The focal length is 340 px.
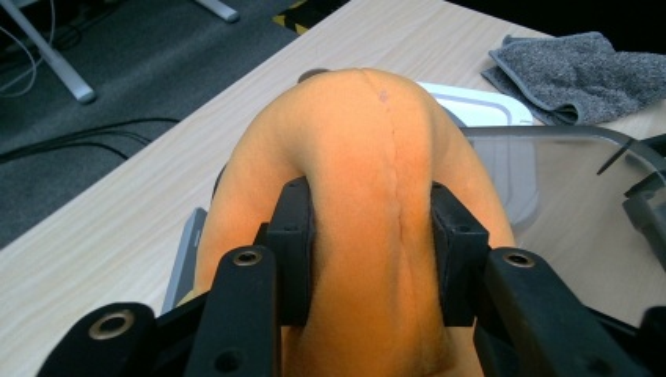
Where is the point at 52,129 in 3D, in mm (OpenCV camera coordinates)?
(-1083, -226, 1311)

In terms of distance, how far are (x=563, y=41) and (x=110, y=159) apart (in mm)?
1343

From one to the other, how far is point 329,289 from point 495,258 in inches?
1.49

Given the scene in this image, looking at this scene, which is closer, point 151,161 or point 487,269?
point 487,269

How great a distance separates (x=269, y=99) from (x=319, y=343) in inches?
14.49

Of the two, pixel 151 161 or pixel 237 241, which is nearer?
pixel 237 241

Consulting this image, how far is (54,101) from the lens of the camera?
1.403 m

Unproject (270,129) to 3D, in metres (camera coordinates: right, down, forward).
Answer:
(-0.019, -0.019, 0.109)

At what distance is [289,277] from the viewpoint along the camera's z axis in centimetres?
7.8

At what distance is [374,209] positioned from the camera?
0.271 ft

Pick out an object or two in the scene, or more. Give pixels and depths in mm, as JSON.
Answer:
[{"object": "soft cloth", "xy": [369, 195], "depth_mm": 83}]

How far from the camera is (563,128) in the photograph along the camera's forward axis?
0.189m

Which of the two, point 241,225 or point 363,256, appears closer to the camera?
point 363,256

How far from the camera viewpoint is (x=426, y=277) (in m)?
0.085

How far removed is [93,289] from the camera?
29.2cm

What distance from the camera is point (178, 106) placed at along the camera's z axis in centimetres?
134.1

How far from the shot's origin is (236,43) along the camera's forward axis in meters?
1.544

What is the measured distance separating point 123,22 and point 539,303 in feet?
7.077
